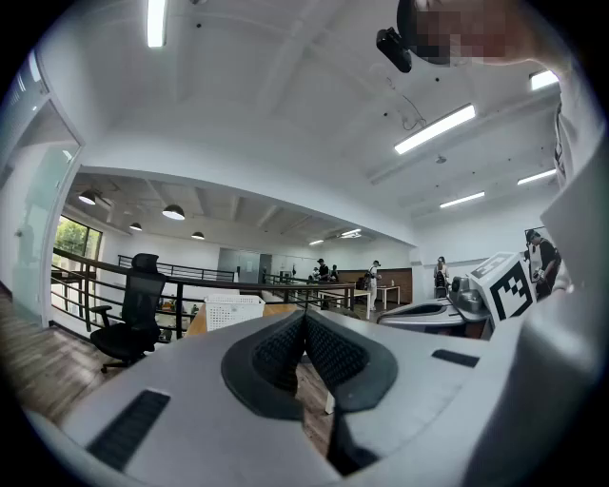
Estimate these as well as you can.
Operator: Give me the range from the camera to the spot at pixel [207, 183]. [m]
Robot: 1.56 m
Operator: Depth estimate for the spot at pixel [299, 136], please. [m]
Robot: 2.45 m
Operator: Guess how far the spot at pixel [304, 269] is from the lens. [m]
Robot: 6.64 m
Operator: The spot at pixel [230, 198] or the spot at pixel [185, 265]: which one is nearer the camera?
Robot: the spot at pixel [230, 198]
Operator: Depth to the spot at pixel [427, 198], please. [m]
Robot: 3.54 m
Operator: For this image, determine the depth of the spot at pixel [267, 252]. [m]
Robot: 7.34 m
